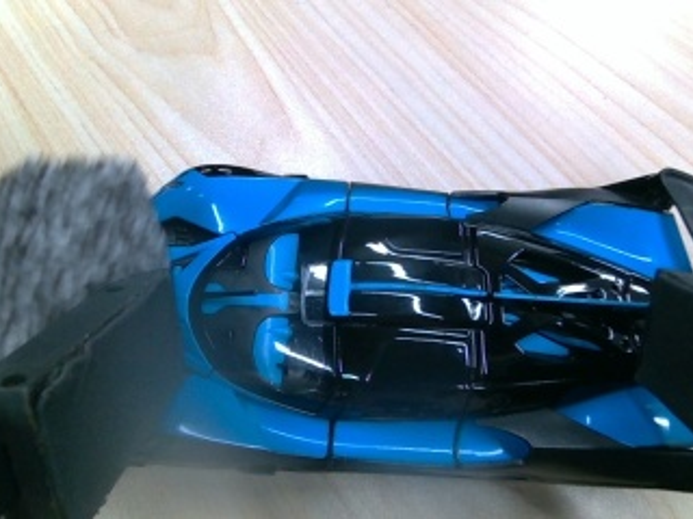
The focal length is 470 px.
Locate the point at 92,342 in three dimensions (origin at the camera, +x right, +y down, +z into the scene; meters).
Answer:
(-0.033, 0.011, 0.062)

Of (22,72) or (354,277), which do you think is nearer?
(354,277)

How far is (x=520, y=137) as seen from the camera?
5.98 inches

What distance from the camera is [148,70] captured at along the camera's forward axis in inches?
6.37

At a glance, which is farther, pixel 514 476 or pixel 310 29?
pixel 310 29

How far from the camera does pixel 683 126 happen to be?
0.155 metres

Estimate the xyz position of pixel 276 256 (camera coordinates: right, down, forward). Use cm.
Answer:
(-1.5, -0.1, 10.2)

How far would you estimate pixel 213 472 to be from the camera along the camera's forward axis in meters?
0.107

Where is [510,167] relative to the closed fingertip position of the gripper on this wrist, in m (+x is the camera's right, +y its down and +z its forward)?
(0.038, -0.038, 0.034)

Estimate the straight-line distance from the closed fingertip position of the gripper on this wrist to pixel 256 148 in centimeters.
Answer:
7.0

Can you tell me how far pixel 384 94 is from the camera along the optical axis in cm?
15.9

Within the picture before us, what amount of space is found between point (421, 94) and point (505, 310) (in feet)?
0.318

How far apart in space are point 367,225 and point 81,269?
0.186 ft

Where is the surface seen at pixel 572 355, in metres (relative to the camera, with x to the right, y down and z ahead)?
(0.044, 0.019, 0.089)

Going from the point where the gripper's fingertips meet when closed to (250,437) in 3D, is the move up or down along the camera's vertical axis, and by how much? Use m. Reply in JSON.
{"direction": "down", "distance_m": 0.025}

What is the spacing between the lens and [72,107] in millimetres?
153

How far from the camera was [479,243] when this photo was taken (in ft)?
0.317

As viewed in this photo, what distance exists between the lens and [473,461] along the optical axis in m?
0.086

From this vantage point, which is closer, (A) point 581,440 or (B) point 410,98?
(A) point 581,440

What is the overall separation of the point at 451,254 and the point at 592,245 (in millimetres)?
33

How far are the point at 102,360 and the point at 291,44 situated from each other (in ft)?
0.457

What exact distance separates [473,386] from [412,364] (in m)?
0.012

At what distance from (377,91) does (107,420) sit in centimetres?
13.1

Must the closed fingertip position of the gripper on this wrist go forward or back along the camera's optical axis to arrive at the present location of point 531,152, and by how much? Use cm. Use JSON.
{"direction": "forward", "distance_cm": 3.7}

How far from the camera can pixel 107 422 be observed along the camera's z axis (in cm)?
6.4
